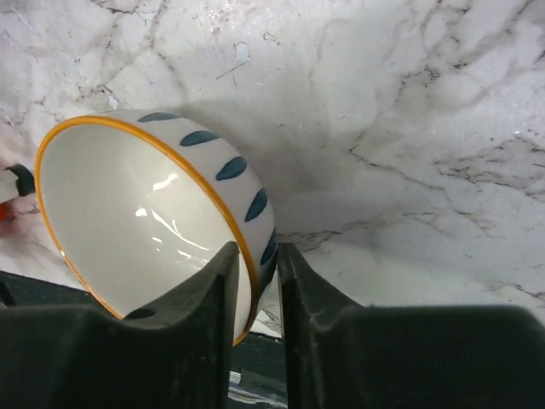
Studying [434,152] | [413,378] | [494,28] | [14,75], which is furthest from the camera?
[14,75]

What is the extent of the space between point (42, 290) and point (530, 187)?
398 millimetres

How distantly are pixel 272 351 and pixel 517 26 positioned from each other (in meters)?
0.204

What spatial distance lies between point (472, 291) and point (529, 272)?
2.2 centimetres

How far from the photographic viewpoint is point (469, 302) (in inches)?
5.68

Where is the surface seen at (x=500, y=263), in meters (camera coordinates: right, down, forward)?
(0.089, 0.023, 0.131)

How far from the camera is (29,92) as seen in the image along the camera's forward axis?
199 mm

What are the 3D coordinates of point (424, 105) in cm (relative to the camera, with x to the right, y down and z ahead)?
(5.3, -3.5, 11.7)

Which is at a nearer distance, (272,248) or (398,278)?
(272,248)

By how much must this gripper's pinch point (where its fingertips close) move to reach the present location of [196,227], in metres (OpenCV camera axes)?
(-0.035, -0.006, 0.032)

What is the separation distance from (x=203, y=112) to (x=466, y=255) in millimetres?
130

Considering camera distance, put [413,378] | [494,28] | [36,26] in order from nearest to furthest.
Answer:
[413,378] < [494,28] < [36,26]

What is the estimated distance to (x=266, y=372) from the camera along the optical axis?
23.2cm

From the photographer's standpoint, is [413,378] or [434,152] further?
[434,152]

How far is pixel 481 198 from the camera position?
0.123 m

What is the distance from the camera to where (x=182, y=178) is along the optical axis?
17.3 centimetres

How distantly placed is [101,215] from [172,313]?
0.121 metres

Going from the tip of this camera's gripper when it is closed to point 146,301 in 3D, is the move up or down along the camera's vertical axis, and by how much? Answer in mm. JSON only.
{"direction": "down", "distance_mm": 32}

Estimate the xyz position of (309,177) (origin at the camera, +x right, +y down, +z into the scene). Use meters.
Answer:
(0.016, -0.013, 0.149)

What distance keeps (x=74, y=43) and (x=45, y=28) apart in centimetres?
1.9

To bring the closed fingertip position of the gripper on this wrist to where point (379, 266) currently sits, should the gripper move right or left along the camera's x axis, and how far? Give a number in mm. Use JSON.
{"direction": "right", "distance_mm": 55}

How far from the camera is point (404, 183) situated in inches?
5.21

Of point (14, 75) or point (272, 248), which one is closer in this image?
point (272, 248)

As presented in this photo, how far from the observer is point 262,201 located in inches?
5.08

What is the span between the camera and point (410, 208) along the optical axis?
13.6 centimetres

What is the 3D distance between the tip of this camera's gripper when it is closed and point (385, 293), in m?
0.066

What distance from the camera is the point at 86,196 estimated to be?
164 mm
